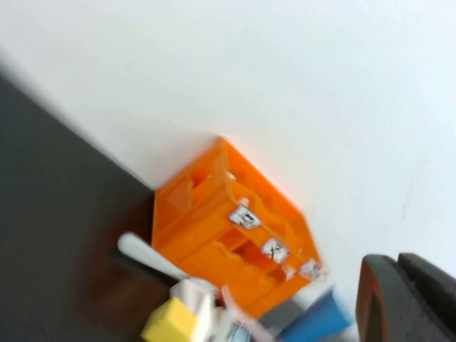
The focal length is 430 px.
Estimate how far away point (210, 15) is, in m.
0.49
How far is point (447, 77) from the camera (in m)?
0.56
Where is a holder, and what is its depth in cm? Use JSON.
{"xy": [228, 228], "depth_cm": 48.3}
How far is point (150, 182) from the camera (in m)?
0.60
